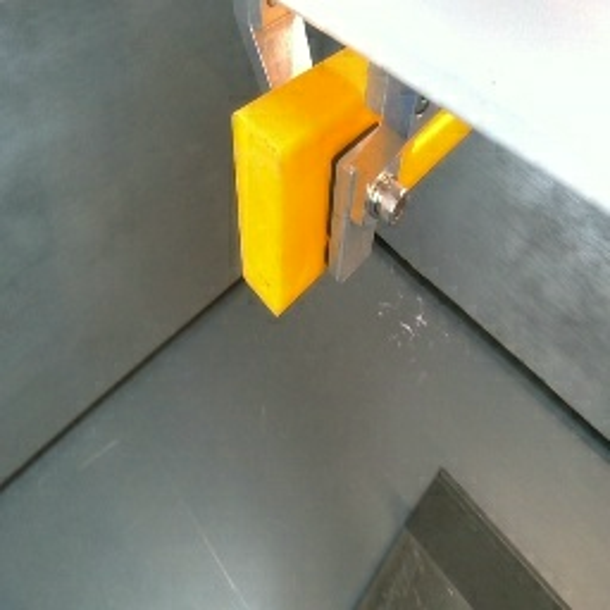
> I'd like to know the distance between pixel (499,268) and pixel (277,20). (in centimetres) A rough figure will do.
27 cm
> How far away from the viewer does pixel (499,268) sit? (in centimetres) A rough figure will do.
32 cm
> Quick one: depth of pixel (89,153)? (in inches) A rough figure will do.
11 in
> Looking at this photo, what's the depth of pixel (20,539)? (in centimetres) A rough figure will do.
25 cm
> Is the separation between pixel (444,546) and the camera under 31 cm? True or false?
true
